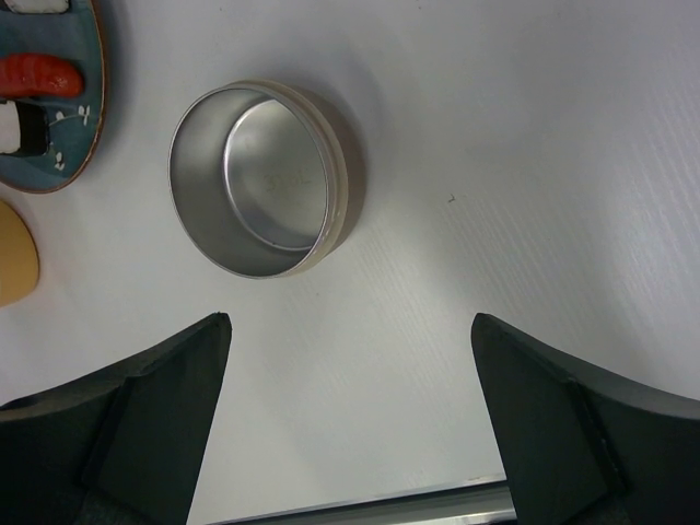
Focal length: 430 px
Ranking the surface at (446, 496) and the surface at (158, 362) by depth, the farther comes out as the surface at (446, 496).
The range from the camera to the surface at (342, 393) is 330 mm.
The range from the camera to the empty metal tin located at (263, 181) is 294 mm.
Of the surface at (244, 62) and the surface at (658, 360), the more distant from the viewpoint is the surface at (244, 62).
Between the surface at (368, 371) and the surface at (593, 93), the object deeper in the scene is the surface at (368, 371).
